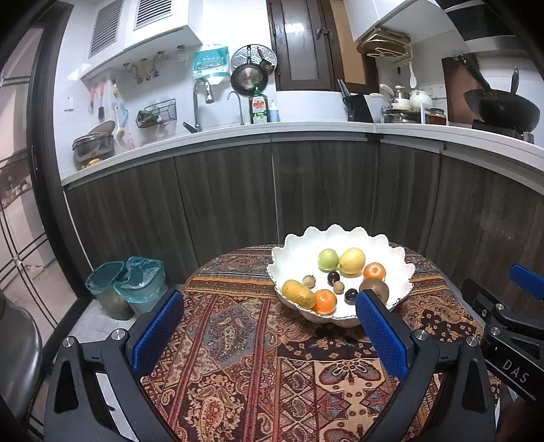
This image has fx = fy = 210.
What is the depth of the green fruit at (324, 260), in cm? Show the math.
True span ≈ 4.5 cm
Edges: (317, 260), (338, 260)
Apparent span = 338 − 317 = 21 px
Depth = focal length × true span ÷ apparent span = 210 × 4.5 ÷ 21 = 45.0 cm
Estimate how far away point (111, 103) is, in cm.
91.4
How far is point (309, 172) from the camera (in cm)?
80.7
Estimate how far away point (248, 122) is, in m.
1.152
